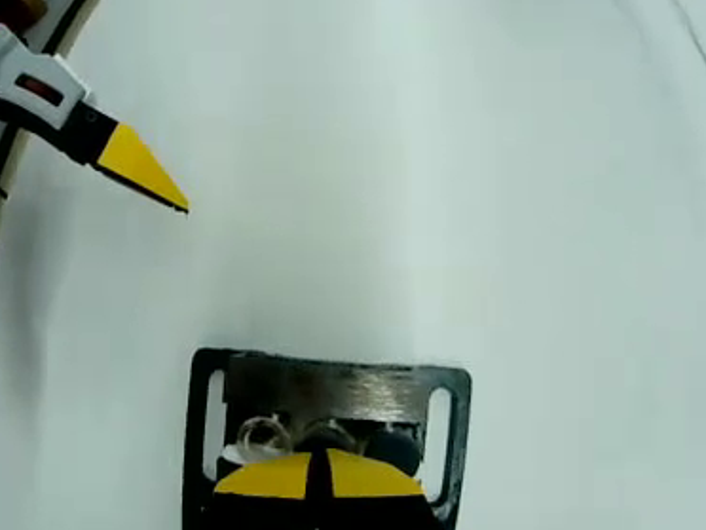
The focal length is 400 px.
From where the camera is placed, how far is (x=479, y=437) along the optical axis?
0.598ft

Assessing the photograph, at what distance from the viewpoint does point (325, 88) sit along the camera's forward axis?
23.2cm

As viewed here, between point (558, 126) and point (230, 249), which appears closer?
point (230, 249)

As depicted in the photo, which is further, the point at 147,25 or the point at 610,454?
the point at 147,25

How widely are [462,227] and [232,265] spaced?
123 millimetres

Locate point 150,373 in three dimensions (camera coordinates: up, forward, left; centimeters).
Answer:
(-5.7, 18.6, 10.4)

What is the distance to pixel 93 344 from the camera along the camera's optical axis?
18.9 cm

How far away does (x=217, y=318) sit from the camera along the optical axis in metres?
0.20

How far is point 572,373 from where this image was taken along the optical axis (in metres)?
0.19

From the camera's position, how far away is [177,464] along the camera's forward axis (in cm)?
17.4

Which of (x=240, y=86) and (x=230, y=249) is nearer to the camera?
(x=230, y=249)

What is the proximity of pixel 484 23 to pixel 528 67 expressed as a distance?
4.9cm

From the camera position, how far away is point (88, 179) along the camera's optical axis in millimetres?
215

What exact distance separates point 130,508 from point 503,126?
1.023ft

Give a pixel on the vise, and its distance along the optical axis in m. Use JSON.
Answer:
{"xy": [446, 426], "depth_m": 0.181}

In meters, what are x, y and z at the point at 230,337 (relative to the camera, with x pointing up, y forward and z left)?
(-0.036, 0.193, 0.061)

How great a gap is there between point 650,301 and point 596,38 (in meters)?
0.22

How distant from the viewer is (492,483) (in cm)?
17.6
